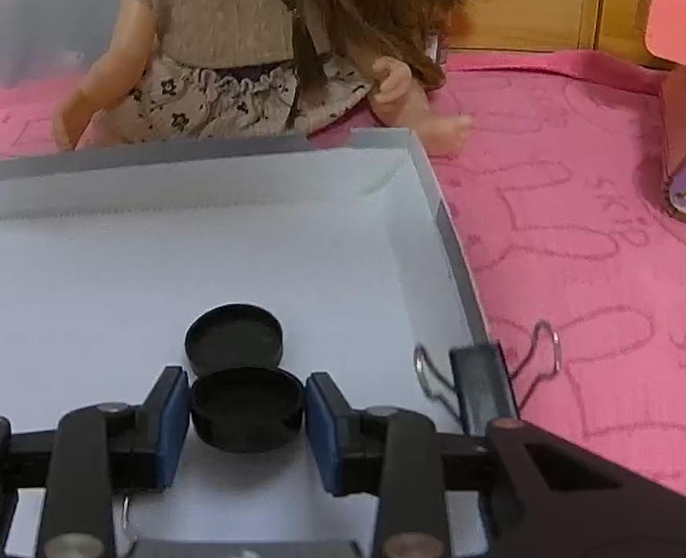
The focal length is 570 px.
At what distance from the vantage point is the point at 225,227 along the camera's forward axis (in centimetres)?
24.7

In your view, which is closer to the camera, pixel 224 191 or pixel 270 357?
pixel 270 357

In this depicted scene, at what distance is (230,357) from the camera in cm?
17.8

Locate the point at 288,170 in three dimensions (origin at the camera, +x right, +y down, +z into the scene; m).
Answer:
(-0.024, -0.048, 0.252)

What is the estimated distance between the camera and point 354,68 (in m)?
0.277

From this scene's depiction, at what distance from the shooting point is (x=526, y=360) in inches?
7.83

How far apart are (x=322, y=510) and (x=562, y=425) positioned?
0.083 meters

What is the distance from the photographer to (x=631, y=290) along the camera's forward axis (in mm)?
222

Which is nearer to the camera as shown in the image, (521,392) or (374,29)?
(521,392)

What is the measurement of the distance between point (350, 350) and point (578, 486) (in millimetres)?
126

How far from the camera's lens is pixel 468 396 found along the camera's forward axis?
14.9 centimetres

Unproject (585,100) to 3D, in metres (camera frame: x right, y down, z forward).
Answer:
(0.160, -0.111, 0.342)

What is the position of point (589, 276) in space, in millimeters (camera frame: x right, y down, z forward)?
(104, 0, 230)

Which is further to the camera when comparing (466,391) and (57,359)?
(57,359)

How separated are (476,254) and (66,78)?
1.035 ft

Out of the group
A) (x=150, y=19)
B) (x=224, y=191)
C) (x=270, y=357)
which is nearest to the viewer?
(x=270, y=357)

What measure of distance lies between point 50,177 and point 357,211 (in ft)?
0.471

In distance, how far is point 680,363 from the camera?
19.5cm

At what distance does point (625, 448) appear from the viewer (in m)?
0.172

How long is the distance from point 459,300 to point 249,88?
18.0 centimetres

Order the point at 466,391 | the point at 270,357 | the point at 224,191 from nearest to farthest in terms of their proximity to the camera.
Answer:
the point at 466,391
the point at 270,357
the point at 224,191

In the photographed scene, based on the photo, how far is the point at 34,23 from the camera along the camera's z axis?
0.348 metres

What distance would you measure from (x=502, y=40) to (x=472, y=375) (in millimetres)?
301
